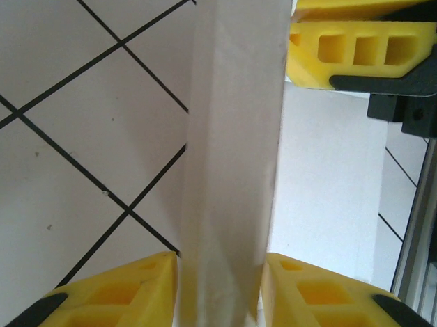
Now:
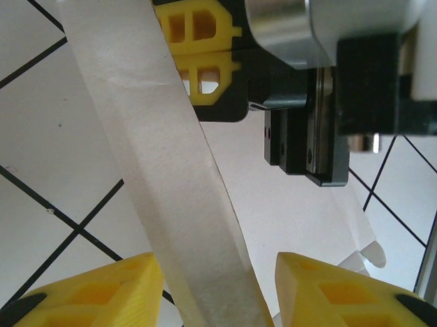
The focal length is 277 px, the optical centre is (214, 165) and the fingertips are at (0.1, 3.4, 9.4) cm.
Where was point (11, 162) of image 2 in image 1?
[74, 148]
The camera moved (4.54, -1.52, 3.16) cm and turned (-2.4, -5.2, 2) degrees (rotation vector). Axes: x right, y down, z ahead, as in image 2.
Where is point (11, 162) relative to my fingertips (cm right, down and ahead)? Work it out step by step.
Match in image 1: (74, 148)
Lens distortion: small
Without the rotation = (74, 148) rotated by (2.4, 5.2, -2) degrees = (103, 142)
Parallax in x = 103 - 11 = 92 px
Pixels from centre = 103 - 214 = -111 px
Depth = (focal length * move right - pixels from centre * move ahead) / parallax = (277 * 4.54 - (-111) * 3.16) / 92 = (1257.58 - (-350.76)) / 92 = 1608.34 / 92 = 17.5 cm
Right of the camera ≈ -13.0 cm
Down from the camera ≈ -0.2 cm
From the fingertips = (right, down, depth) - fingertips = (-13.0, -0.2, 17.5) - (0.1, 3.4, 9.4) = (-13.1, -3.6, 8.1) cm
Between the fingers? no
